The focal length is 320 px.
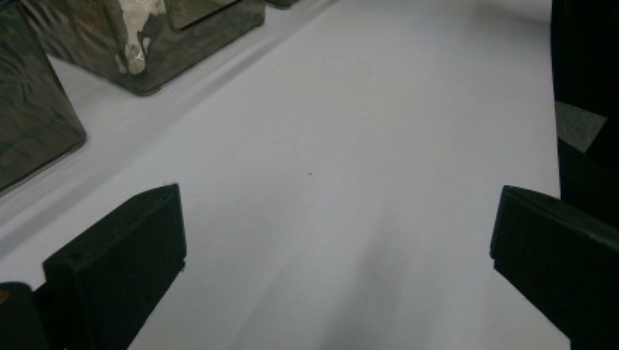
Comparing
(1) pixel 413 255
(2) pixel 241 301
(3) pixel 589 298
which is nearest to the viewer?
(3) pixel 589 298

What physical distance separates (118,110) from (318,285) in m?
0.17

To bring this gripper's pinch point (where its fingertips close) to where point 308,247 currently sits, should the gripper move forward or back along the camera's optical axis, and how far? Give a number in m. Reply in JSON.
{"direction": "forward", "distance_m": 0.042}

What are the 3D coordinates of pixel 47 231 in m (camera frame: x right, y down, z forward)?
(-0.120, 0.026, 0.144)

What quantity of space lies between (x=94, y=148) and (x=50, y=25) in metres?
0.10

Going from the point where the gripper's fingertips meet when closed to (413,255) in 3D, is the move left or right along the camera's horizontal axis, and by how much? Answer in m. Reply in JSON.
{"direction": "right", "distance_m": 0.043}

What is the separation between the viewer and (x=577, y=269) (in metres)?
0.06

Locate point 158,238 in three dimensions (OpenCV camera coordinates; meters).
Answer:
(-0.036, 0.015, 0.075)

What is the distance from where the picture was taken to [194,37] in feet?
0.73

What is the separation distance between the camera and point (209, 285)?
0.14 metres

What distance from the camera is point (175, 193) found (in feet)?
0.27

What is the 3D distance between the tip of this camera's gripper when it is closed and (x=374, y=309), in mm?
61

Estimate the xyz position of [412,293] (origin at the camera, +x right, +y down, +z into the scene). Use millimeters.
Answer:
(47, 55, 146)

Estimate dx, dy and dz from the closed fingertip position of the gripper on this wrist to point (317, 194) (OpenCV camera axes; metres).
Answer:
(-0.005, 0.003, 0.063)

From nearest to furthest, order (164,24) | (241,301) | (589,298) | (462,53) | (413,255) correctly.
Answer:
(589,298) < (241,301) < (413,255) < (164,24) < (462,53)

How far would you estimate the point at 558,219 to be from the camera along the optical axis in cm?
6.6

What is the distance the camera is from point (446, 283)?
151 mm

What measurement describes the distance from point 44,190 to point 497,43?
402 mm

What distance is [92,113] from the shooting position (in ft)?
0.64

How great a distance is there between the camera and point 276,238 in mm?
156

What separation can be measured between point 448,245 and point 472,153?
0.08 meters

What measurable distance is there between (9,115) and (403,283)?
0.637 feet

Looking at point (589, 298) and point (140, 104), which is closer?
point (589, 298)

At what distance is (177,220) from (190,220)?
0.08m

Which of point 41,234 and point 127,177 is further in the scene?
point 127,177

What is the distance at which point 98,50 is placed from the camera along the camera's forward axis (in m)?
0.20

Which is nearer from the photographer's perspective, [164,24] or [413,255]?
[413,255]
